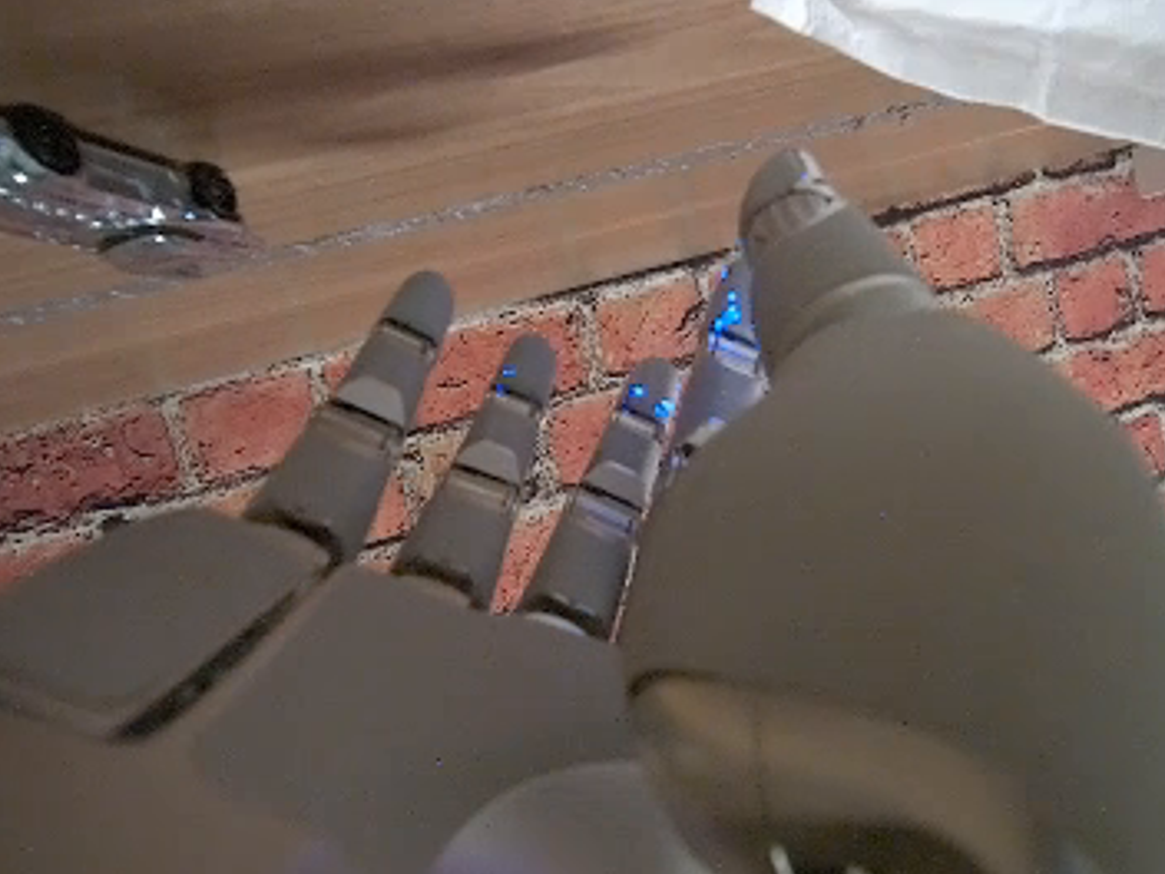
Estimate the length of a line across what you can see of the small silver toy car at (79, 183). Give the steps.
Physical size ≈ 2.4 cm
Endpoints: (64, 244), (91, 135)
Size in the image = sqrt((91 - 64)^2 + (244 - 135)^2) = 112 px
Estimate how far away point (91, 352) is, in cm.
33.7
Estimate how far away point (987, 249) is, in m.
0.65
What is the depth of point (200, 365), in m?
0.44
